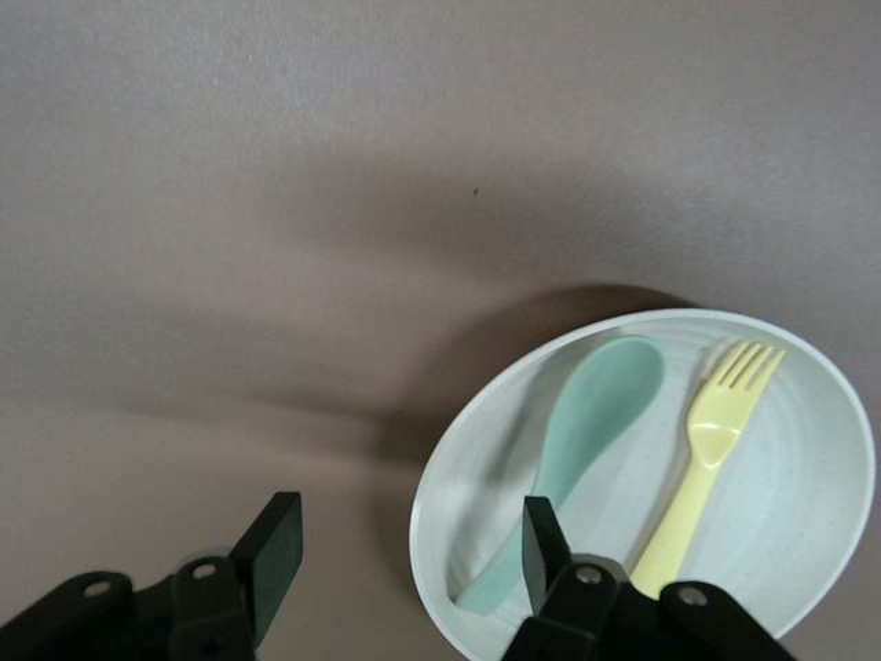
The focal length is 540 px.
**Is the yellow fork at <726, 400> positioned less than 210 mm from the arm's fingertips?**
yes

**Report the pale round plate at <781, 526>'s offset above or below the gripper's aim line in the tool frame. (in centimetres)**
3.9 down

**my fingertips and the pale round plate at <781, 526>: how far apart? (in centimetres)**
20.1

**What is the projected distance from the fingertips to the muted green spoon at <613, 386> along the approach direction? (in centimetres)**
5.7

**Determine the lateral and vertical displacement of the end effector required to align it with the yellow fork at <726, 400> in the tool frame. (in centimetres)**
13.2 right, then 2.9 up

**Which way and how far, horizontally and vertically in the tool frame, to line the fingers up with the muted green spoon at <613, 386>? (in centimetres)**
7.9 right, then 3.7 up

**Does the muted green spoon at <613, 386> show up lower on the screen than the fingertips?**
no

